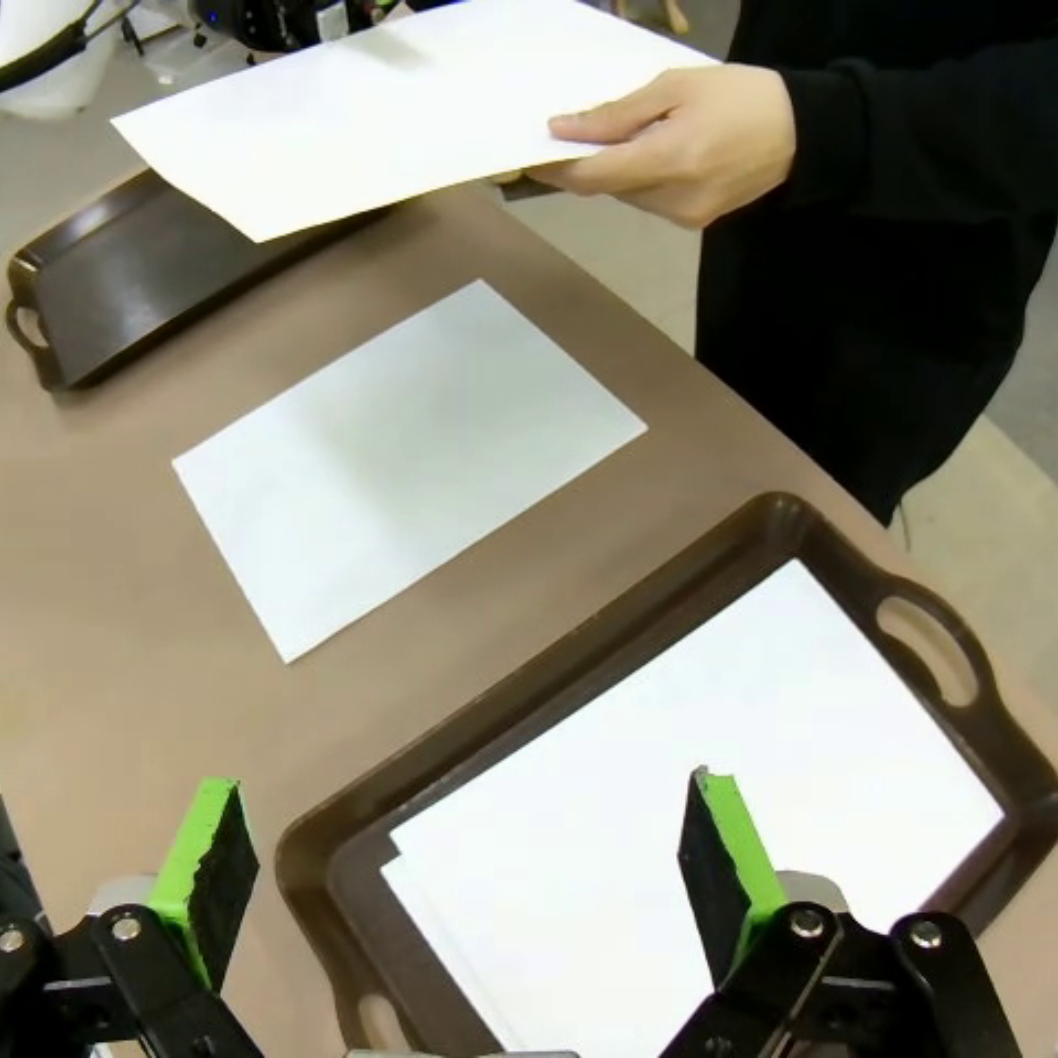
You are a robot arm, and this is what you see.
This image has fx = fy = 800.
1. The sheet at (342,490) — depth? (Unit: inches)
~22.0 in
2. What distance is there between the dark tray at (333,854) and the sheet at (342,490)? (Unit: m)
~0.252 m
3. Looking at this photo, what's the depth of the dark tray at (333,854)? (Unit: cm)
~42.7 cm
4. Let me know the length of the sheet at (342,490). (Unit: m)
~0.294 m
